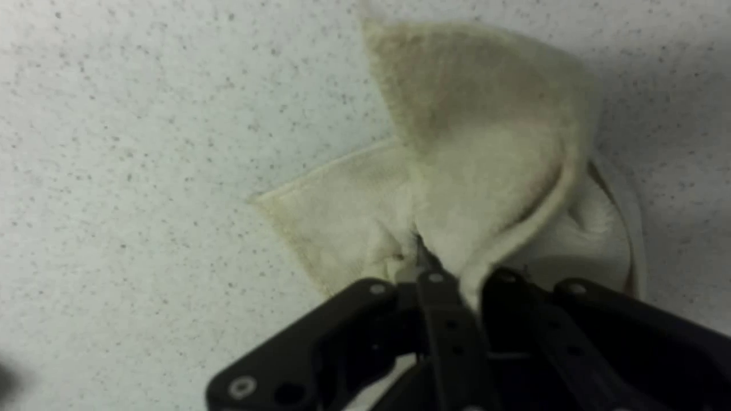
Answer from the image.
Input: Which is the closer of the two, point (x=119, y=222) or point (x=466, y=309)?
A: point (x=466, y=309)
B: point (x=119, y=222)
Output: A
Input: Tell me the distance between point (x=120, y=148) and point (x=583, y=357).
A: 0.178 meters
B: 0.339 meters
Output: A
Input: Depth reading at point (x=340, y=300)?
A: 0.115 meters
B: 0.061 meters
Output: A
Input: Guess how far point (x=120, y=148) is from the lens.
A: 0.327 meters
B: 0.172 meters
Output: B
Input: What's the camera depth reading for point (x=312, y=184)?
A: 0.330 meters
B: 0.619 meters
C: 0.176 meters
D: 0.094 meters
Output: C
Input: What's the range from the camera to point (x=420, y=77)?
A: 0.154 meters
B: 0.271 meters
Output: A
